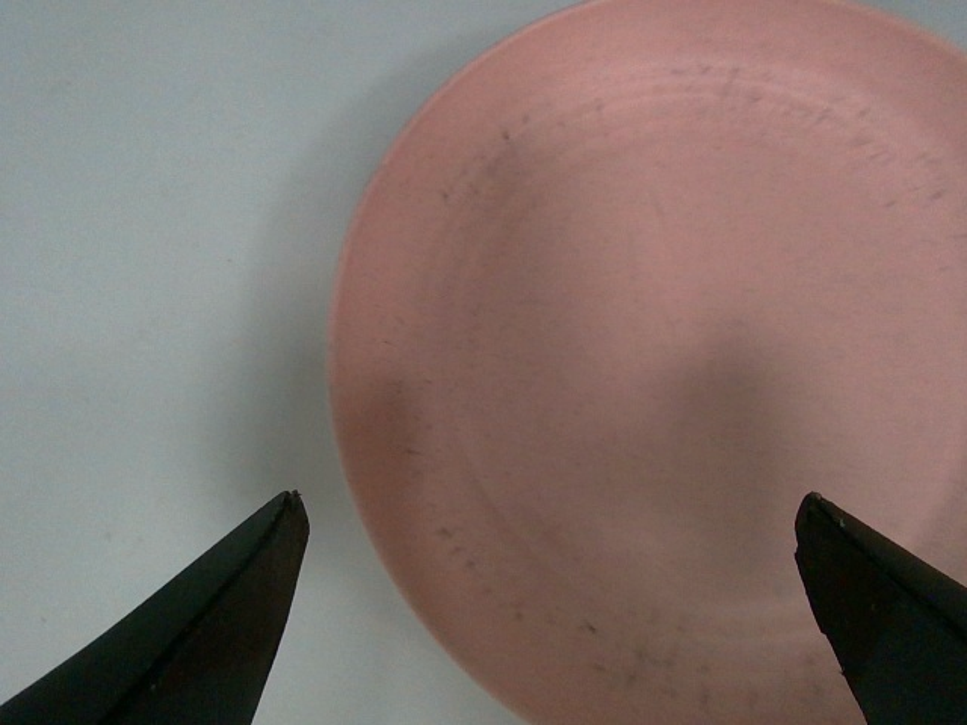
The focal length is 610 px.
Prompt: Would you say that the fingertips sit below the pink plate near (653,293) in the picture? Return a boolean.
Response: True.

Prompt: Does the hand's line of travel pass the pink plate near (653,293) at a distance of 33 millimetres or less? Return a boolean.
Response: False

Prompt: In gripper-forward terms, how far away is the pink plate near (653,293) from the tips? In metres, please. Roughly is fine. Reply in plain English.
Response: The fingertips would come level with the pink plate near (653,293) after a forward move of 0.10 metres.

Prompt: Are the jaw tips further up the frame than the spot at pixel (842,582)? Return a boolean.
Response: True.

